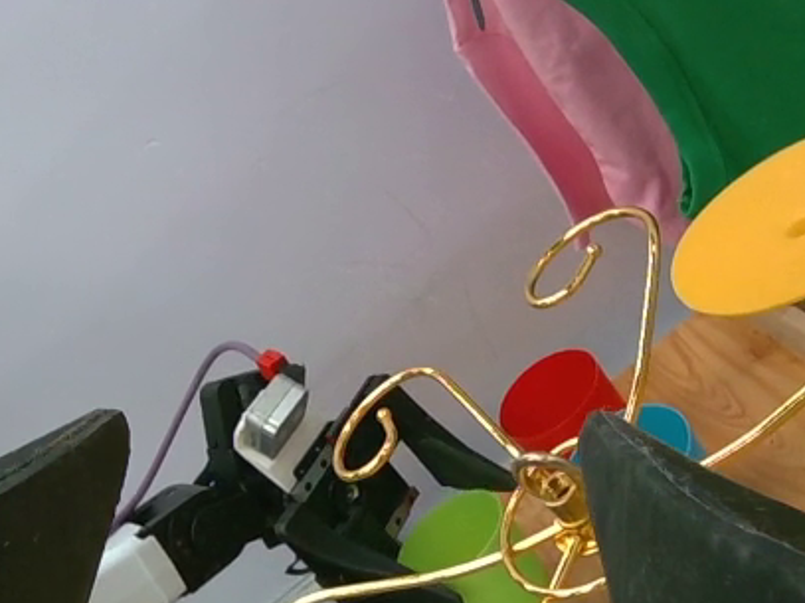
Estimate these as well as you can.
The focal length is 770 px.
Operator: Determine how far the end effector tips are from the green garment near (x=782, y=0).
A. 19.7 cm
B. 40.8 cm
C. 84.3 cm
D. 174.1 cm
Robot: B
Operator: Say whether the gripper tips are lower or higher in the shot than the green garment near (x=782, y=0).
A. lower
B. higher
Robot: A
